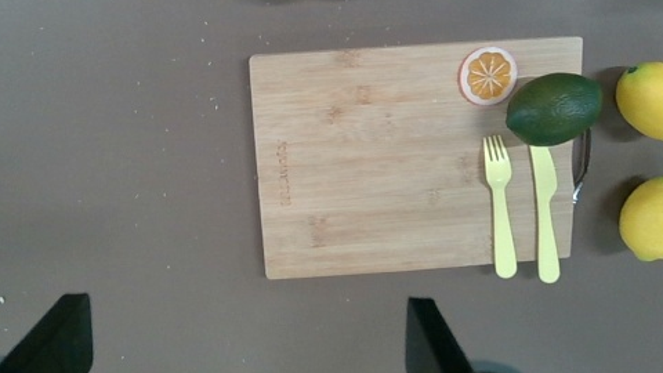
(1) Judging by the image, how wide do you think the orange slice is?
Solution: Around 58 mm, I'd say.
(2) Let me know the depth of the wooden cutting board.
Solution: That's 540 mm.
(3) Can you tell how far the orange slice is from the camera?
Solution: It's roughly 527 mm from the lens.
(4) How far do you reckon the wooden cutting board @ <370, 134> is from the orange slice @ <486, 78>?
Solution: My estimate is 127 mm.
